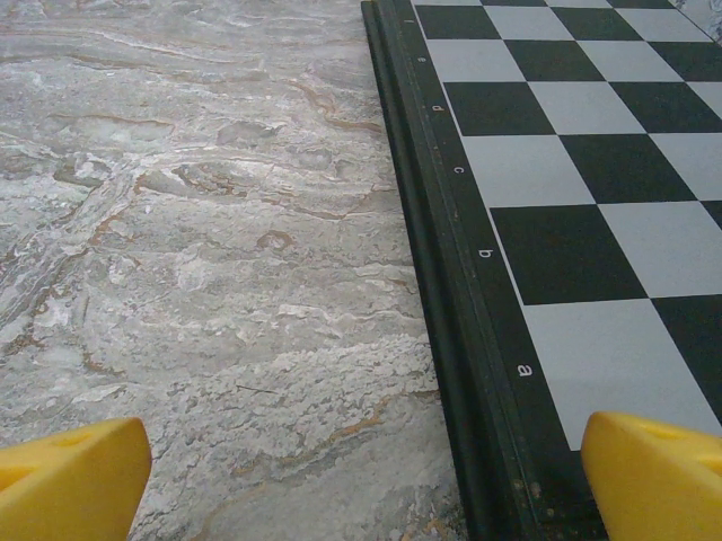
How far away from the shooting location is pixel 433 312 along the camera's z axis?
163 mm

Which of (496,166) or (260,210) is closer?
(496,166)

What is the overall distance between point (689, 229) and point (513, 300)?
0.075 meters

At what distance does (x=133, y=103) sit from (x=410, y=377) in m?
0.215

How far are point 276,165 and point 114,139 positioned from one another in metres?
0.087

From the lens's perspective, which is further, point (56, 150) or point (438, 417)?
point (56, 150)

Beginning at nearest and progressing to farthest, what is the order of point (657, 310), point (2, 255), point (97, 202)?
point (657, 310)
point (2, 255)
point (97, 202)

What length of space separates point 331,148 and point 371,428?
0.477 feet

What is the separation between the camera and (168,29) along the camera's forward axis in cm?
29.6

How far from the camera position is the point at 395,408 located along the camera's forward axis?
0.489ft

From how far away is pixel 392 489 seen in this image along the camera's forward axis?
0.439 ft

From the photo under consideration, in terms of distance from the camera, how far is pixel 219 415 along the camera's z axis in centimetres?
14.5

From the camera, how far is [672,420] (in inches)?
4.31

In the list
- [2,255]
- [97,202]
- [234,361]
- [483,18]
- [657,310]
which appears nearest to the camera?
[657,310]

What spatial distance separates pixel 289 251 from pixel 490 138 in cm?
9.4

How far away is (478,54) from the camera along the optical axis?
21.4cm

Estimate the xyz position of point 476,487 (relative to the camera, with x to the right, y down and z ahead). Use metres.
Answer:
(0.032, 0.061, 0.124)

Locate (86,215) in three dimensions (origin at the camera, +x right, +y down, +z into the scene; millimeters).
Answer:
(-122, -24, 193)

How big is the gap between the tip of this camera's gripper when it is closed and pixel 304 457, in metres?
0.054

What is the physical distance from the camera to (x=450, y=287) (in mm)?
132

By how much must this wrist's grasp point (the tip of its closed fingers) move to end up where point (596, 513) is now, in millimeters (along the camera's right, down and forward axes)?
(51, 18, 3)

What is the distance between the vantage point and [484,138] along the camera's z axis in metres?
0.175

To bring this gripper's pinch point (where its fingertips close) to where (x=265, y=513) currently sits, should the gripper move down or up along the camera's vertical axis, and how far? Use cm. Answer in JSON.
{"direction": "down", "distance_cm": 3.6}

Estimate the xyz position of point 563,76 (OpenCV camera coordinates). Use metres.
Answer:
(0.095, -0.092, 0.206)

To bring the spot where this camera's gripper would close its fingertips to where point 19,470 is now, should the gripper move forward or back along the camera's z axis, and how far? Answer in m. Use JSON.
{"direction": "back", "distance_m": 0.023}

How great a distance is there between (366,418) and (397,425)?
1.1 cm

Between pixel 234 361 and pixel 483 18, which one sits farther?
pixel 483 18
